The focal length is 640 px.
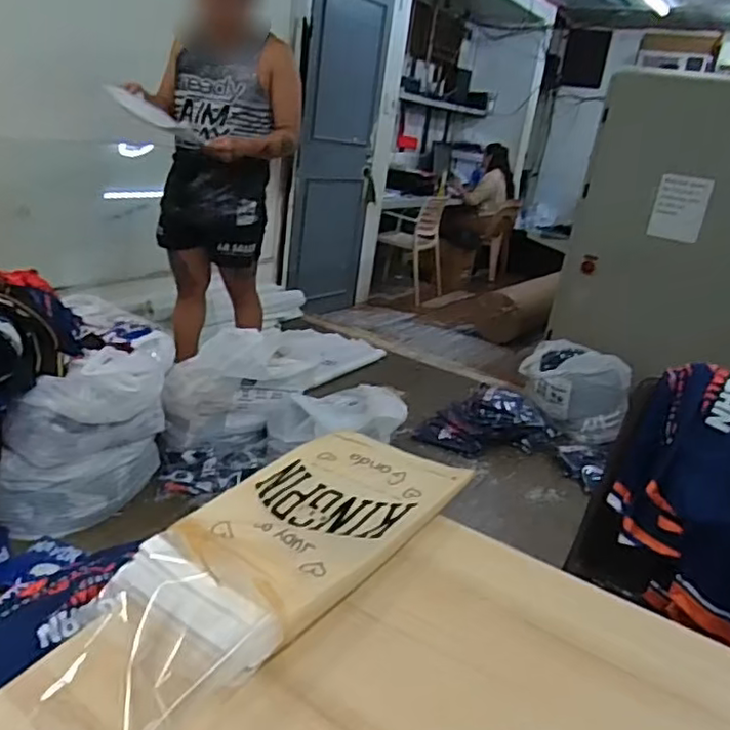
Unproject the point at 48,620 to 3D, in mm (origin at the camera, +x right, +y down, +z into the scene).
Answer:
(-401, 324, 817)

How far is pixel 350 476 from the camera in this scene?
0.85 metres

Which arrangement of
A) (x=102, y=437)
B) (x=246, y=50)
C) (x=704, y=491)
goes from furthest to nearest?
(x=246, y=50) → (x=102, y=437) → (x=704, y=491)

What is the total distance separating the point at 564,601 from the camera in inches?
26.80

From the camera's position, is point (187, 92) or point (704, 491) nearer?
point (704, 491)

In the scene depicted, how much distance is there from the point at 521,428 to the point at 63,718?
90.51 inches

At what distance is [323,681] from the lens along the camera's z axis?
60.9 cm

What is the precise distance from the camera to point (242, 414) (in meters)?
2.11

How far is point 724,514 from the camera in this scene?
3.467 feet

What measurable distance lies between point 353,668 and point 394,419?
1546 mm

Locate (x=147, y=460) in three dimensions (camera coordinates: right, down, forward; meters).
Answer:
(-0.656, 0.288, 1.940)

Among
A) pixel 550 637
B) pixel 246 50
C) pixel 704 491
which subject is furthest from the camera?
pixel 246 50

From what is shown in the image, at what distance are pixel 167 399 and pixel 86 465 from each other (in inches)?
16.84

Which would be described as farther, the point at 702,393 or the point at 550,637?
the point at 702,393

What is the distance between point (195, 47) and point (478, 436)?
172.6 cm

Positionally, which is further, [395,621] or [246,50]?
[246,50]

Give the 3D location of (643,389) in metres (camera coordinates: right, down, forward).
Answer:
(0.516, 0.045, 1.196)

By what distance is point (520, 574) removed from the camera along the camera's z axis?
70.4 cm

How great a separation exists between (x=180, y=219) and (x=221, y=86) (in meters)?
0.46

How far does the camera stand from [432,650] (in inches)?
25.39

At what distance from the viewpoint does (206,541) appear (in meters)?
0.72

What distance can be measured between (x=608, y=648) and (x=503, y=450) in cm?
190.4

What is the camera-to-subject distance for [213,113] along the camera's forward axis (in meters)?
2.10
